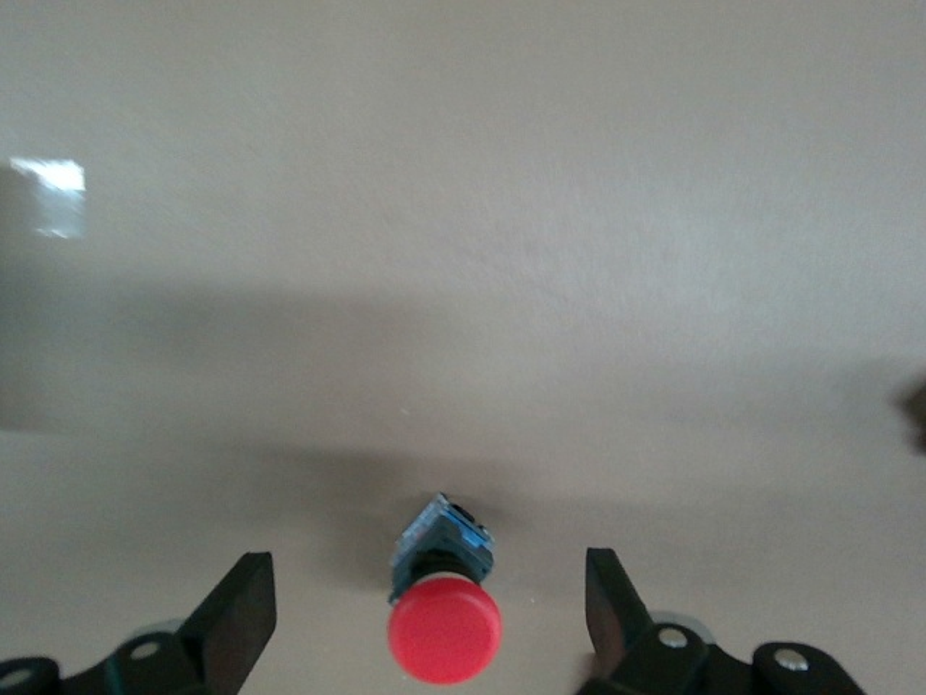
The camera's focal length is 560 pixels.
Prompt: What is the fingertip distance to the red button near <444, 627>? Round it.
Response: 2 inches

